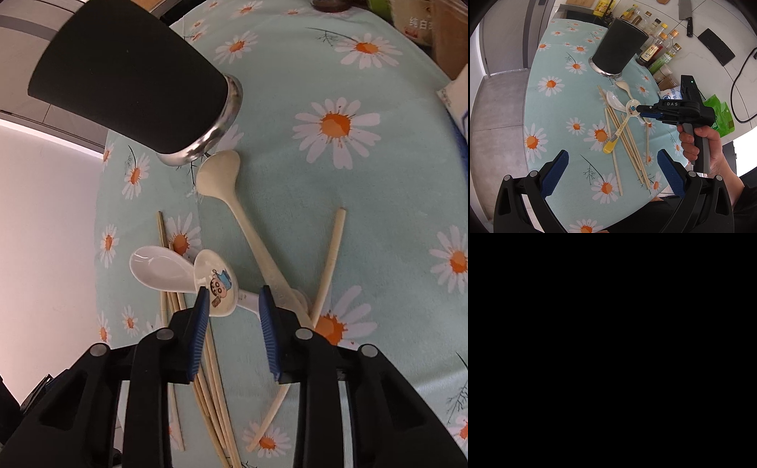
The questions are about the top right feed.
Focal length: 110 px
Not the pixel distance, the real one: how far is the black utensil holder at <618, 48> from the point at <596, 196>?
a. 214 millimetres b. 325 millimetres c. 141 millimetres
b.
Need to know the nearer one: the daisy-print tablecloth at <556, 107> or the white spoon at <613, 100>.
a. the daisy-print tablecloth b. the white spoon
a.
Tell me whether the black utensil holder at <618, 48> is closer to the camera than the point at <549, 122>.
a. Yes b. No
b.
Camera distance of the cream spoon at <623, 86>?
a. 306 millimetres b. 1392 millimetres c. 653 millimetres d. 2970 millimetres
a.
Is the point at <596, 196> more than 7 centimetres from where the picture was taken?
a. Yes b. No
a.
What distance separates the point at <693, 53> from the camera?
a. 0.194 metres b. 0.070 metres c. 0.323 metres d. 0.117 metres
c.
